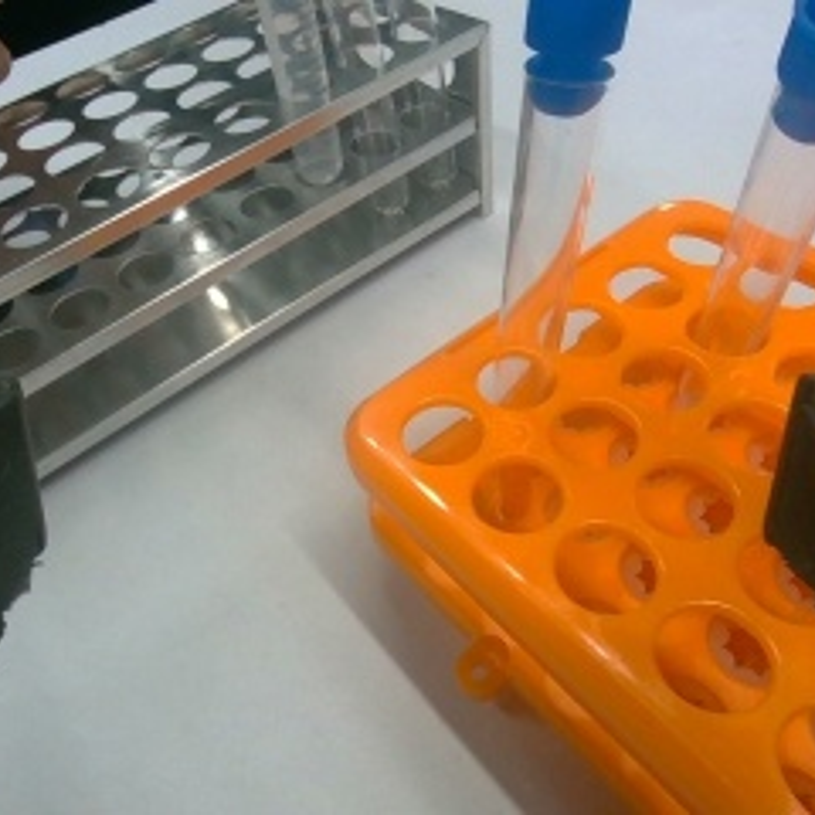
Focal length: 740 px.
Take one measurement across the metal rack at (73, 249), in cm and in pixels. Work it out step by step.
True size ~ 11.6 cm
Edge pixels: (35, 91), (170, 392)
Size in the image = sqrt((170 - 35)**2 + (392 - 91)**2) = 330 px
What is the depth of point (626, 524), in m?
0.14
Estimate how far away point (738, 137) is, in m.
0.30
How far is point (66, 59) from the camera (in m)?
0.45
